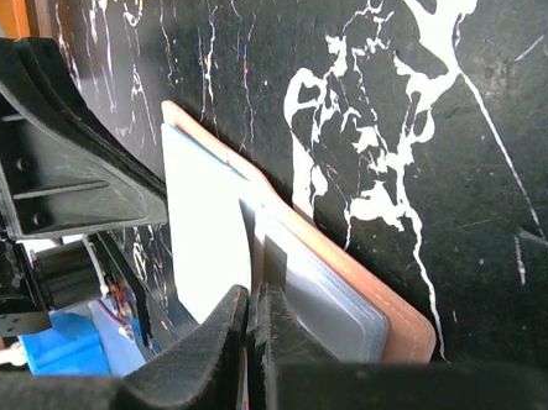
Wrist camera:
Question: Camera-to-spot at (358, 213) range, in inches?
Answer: About 5 inches.

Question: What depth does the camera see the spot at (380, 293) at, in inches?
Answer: About 5 inches from the camera.

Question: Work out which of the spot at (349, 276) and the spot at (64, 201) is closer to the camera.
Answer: The nearer one is the spot at (349, 276).

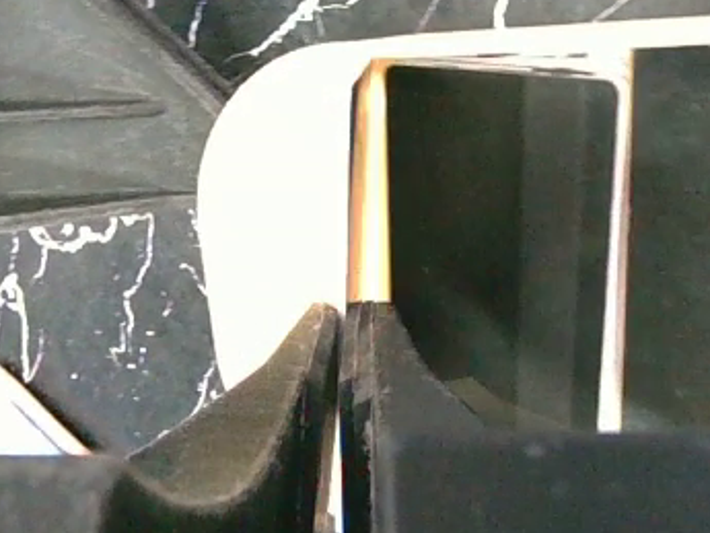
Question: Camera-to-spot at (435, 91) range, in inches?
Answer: About 6 inches.

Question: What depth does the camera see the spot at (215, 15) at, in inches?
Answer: About 8 inches from the camera.

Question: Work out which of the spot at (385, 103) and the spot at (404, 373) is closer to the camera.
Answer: The nearer one is the spot at (404, 373).

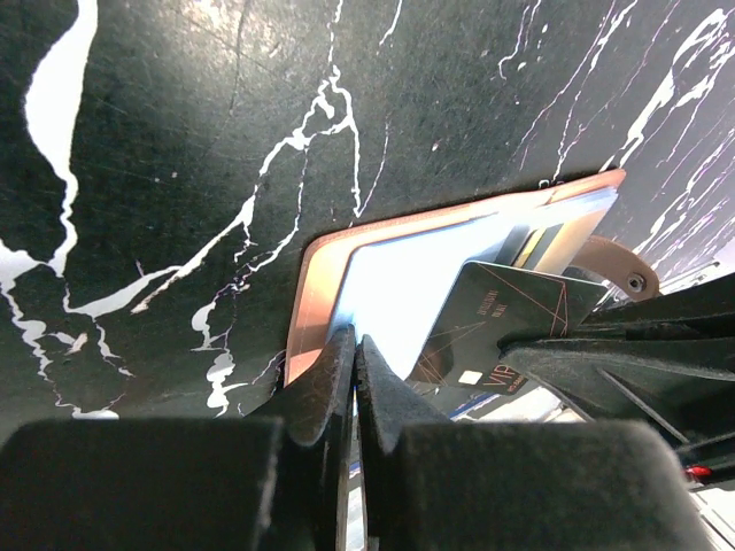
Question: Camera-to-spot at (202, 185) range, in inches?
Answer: About 3 inches.

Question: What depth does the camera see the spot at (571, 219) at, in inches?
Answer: About 7 inches from the camera.

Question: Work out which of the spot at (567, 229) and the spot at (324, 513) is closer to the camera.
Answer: The nearer one is the spot at (324, 513).

